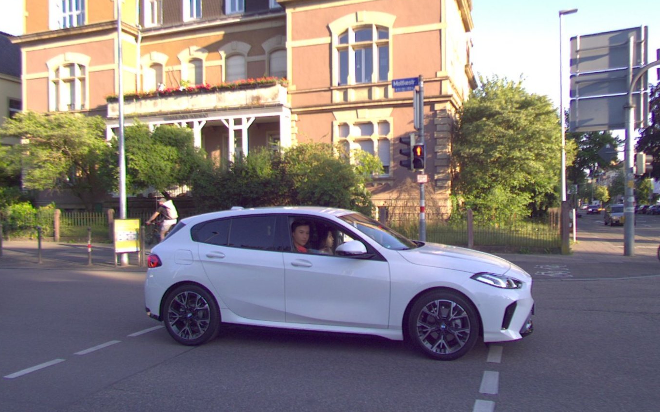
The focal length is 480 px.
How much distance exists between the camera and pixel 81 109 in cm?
2756

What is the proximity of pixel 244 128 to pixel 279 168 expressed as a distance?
513 cm

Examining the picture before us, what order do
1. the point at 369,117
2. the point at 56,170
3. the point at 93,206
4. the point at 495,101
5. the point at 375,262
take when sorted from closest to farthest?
the point at 375,262, the point at 495,101, the point at 369,117, the point at 56,170, the point at 93,206

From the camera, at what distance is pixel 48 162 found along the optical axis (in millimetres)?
24585

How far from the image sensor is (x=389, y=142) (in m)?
20.5

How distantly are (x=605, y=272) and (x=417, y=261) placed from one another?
7.88m

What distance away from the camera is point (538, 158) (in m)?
19.3

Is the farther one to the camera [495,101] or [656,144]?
[656,144]

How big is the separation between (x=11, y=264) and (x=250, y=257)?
12960 millimetres

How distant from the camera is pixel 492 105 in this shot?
17.5 meters

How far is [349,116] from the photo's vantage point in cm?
2121

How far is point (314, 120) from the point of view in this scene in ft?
71.7

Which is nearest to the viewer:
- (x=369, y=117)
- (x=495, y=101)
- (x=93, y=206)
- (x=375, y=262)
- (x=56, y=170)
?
(x=375, y=262)

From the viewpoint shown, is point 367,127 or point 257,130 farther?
point 257,130

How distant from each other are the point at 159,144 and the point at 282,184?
19.4ft

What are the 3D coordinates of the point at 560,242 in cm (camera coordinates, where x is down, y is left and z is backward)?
(108, -707, -1430)

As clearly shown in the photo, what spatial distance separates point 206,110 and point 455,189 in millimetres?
11998

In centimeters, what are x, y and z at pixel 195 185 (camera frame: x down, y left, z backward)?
(-78, 531, -1966)

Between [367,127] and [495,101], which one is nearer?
[495,101]

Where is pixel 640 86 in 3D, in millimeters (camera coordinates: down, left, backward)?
(-3334, -8933, -13255)

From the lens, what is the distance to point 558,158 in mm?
18677

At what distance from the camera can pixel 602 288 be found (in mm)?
8172

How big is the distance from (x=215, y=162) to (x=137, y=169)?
10.3 ft
